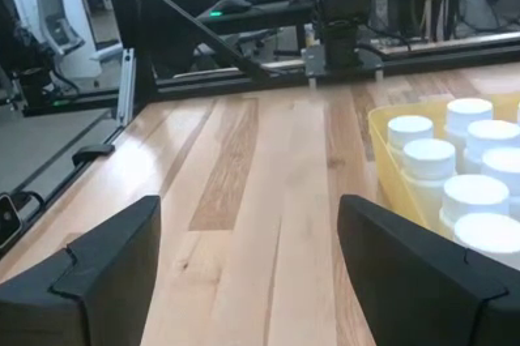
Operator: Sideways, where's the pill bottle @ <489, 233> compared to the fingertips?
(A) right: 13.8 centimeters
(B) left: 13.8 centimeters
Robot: A
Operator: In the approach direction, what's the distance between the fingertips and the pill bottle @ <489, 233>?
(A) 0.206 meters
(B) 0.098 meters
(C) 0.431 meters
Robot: B
